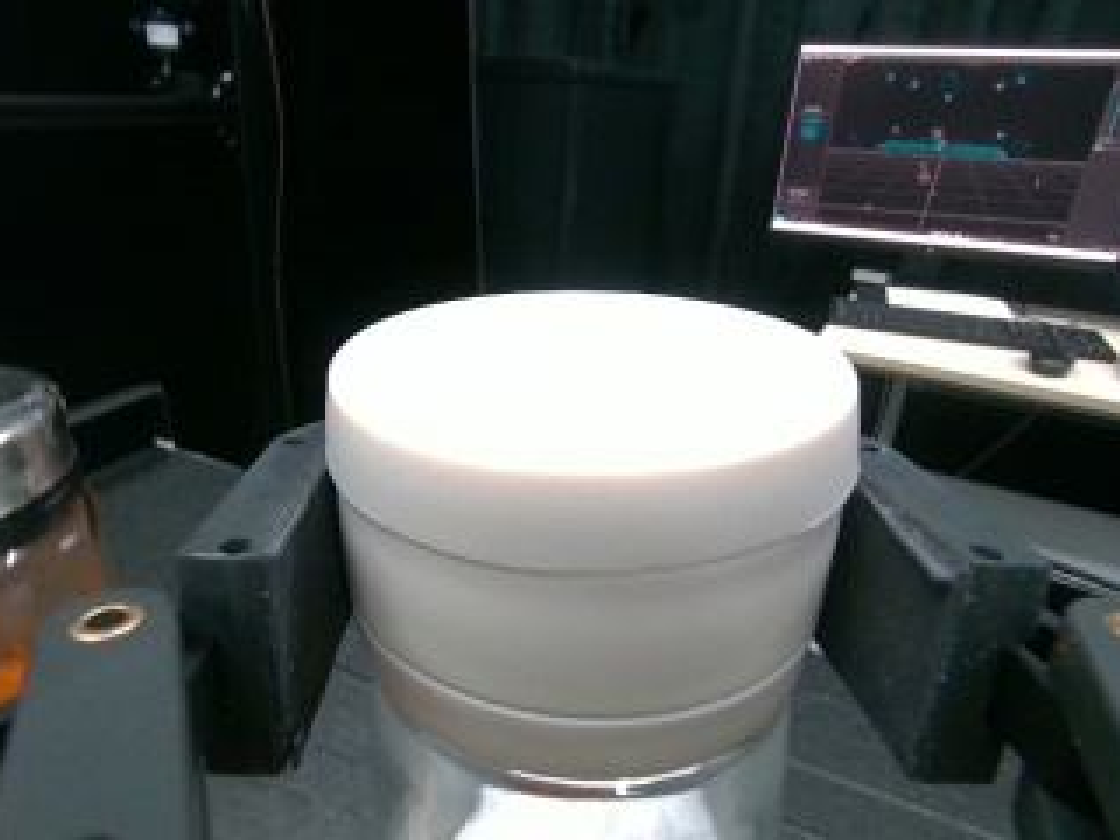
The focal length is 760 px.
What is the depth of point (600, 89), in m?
1.42
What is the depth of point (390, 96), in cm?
107.0
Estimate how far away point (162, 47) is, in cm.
105.1
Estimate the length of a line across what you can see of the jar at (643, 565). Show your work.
Physical span ≈ 4.8 cm
Edges: (351, 565), (831, 565)
Span in pixels = 831 − 351 = 480 px
